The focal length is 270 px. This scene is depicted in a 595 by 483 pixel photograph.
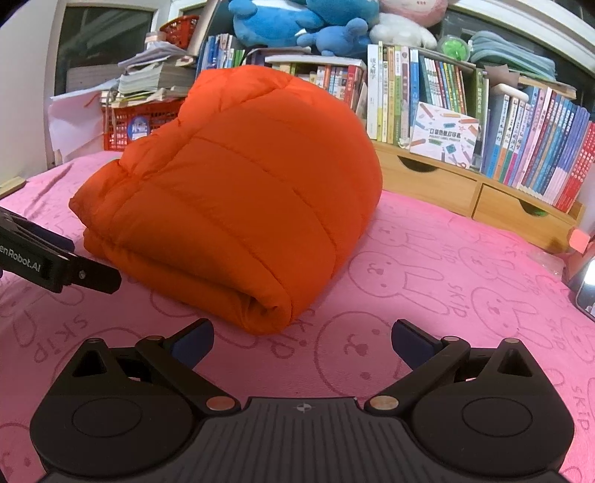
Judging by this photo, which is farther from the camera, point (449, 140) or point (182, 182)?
point (449, 140)

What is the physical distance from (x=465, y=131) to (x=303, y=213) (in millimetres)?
390

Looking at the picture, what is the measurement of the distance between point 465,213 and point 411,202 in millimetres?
105

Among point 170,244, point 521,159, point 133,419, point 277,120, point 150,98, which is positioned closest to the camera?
point 133,419

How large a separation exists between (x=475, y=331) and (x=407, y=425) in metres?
0.199

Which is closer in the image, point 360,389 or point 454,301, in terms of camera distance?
point 360,389

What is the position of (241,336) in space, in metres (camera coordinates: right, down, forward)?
(-0.040, 0.052, 0.173)

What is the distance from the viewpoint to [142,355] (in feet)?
0.232

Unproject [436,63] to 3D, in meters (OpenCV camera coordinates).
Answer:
(0.253, -0.368, 0.393)

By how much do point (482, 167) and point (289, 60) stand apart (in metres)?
0.416

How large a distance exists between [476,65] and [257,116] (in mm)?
498

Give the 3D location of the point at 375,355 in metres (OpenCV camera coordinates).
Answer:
(0.048, 0.066, 0.174)

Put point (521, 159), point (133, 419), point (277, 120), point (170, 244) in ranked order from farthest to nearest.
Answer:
point (521, 159), point (277, 120), point (170, 244), point (133, 419)

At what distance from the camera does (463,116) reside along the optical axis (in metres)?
0.371

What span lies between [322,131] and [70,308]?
0.827 ft

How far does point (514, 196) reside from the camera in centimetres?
38.4

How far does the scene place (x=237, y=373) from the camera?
149 millimetres

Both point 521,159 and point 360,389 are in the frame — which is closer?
point 360,389

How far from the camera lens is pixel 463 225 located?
1.314ft

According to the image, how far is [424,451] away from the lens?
4.0 centimetres

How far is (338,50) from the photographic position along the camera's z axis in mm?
425

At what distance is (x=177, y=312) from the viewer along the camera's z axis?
0.181 metres

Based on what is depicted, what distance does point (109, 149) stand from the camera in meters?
0.639
